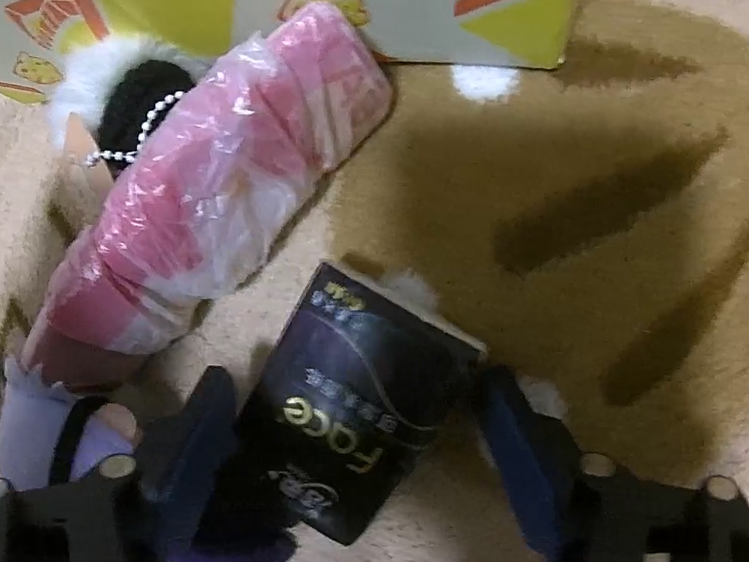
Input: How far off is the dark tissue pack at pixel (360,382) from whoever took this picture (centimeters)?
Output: 10.5 centimeters.
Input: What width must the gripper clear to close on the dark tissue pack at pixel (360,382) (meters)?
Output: It measures about 0.044 meters.
